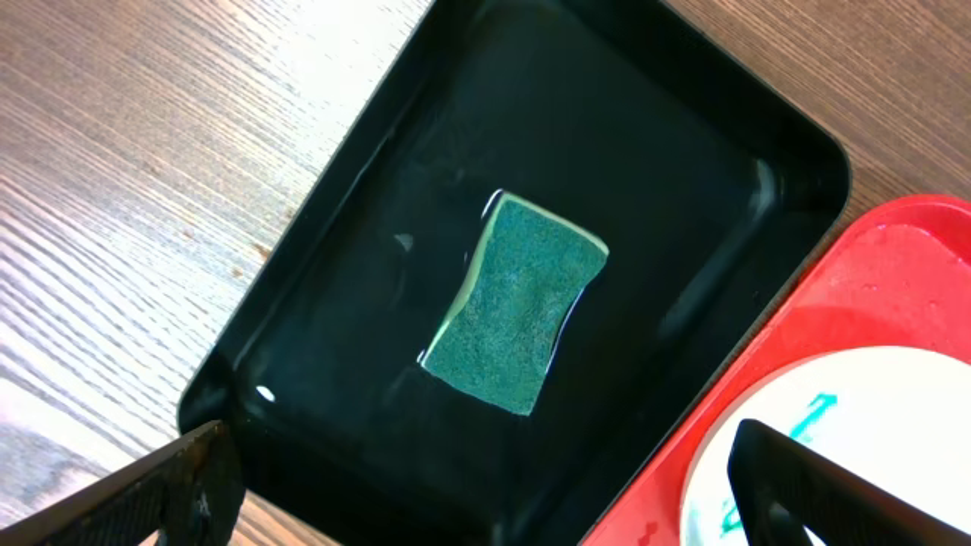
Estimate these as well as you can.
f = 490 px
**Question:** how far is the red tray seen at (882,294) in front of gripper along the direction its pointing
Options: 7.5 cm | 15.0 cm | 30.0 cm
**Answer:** 15.0 cm

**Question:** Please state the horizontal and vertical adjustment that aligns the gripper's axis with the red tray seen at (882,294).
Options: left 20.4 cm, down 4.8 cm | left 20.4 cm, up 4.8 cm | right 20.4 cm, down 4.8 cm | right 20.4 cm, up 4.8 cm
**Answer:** right 20.4 cm, down 4.8 cm

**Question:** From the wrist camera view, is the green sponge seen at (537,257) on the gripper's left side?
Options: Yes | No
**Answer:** No

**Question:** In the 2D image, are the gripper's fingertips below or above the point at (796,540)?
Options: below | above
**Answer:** above

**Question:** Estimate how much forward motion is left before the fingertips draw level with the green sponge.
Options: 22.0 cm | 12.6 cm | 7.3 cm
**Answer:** 12.6 cm

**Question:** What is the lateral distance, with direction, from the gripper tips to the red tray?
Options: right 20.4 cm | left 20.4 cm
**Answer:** right 20.4 cm

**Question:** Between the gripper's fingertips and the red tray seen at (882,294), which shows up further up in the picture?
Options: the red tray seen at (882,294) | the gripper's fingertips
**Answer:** the red tray seen at (882,294)

